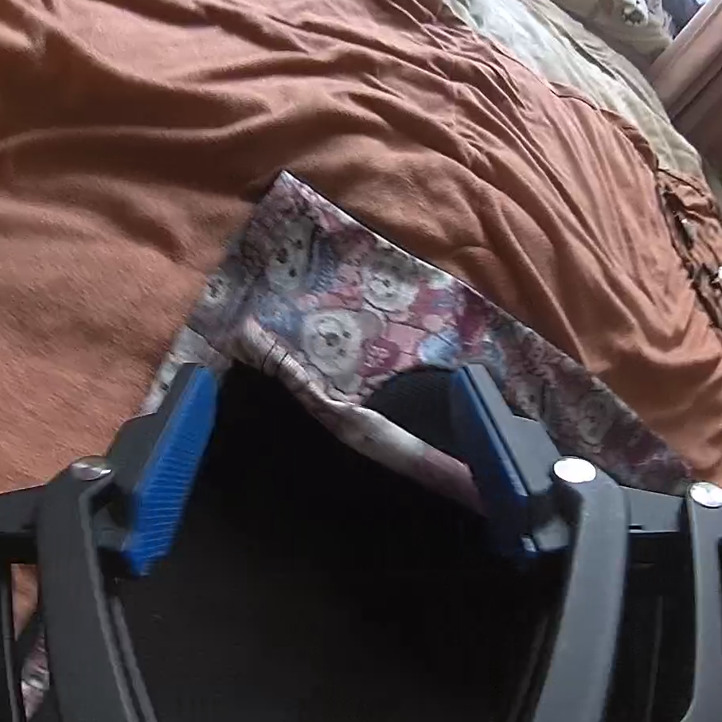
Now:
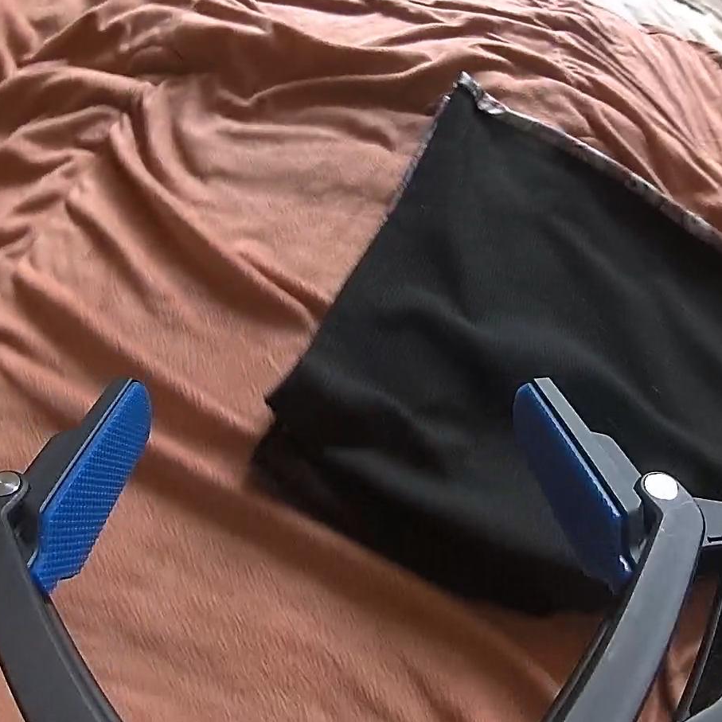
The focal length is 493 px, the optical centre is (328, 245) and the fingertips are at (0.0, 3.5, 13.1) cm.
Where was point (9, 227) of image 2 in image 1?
out of view
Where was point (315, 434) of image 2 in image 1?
out of view
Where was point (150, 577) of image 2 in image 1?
out of view
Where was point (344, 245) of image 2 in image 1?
[73, 435]
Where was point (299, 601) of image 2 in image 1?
out of view
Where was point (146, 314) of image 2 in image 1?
out of view
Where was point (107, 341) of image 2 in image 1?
out of view
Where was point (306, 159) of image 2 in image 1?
[38, 270]
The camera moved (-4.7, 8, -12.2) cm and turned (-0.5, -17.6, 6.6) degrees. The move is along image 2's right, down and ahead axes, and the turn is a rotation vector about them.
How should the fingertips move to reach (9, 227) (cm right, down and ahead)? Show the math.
Match in image 1: out of view, so can't triangulate
Depth by eye: about 26.7 cm
Right of the camera: about -20.4 cm
Down from the camera: about -1.2 cm
From the fingertips = (right, down, depth) - fingertips = (-20.4, -1.2, 26.7) - (0.0, 3.5, 13.1) = (-20.4, -4.7, 13.6) cm
If I closed now, would that point be between the fingertips? no
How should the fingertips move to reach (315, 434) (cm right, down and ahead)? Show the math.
Match in image 1: out of view, so can't triangulate
Depth by eye: about 21.4 cm
Right of the camera: about -0.6 cm
Down from the camera: about 8.6 cm
From the fingertips = (right, down, depth) - fingertips = (-0.6, 8.6, 21.4) - (0.0, 3.5, 13.1) = (-0.6, 5.1, 8.3) cm
If I closed now, would that point be between the fingertips? no
